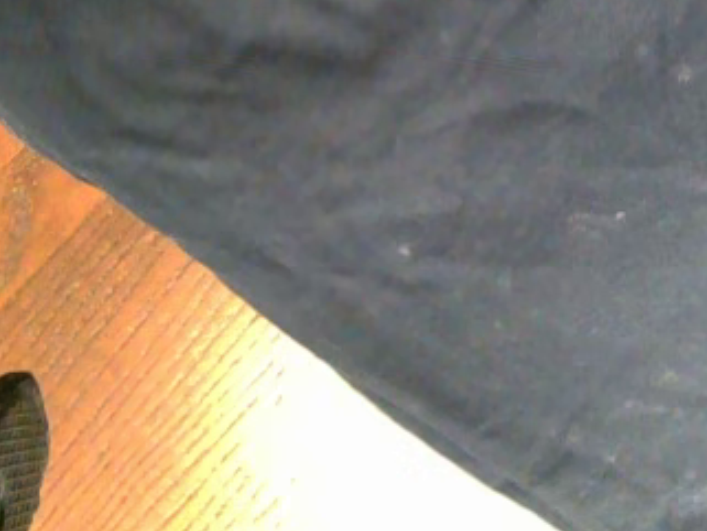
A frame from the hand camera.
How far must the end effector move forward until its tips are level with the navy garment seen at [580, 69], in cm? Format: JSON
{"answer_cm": 10.2}
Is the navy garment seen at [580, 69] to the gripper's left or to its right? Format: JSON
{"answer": "right"}
